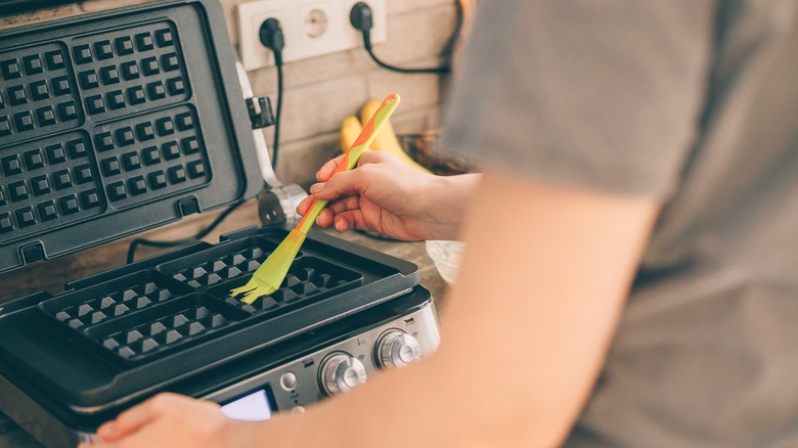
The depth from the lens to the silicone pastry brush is 42.0 inches.
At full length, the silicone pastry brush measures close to 7.7 inches.
